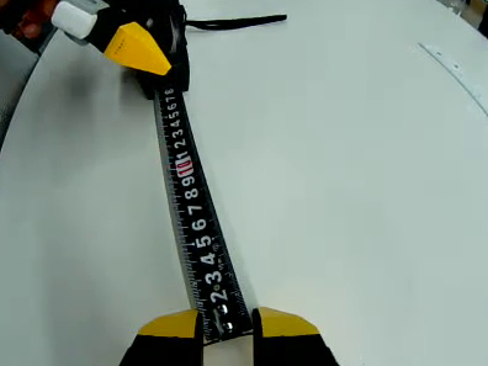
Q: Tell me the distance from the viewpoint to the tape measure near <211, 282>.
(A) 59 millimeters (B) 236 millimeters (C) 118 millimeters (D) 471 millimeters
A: C
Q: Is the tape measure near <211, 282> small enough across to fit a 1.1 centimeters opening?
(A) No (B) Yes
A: A
